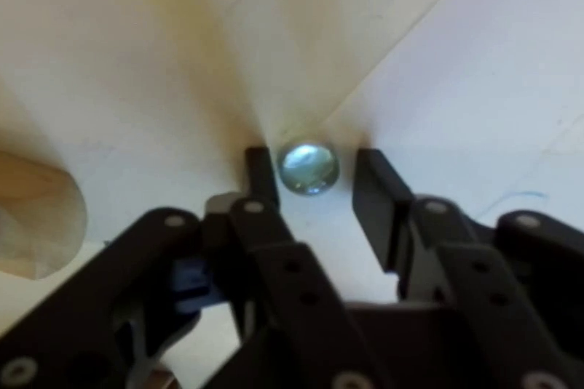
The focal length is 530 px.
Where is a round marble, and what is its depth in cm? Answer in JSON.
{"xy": [309, 169], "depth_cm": 16.7}
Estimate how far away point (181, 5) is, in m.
0.15
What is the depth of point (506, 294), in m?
0.09
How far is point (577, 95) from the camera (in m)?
0.17
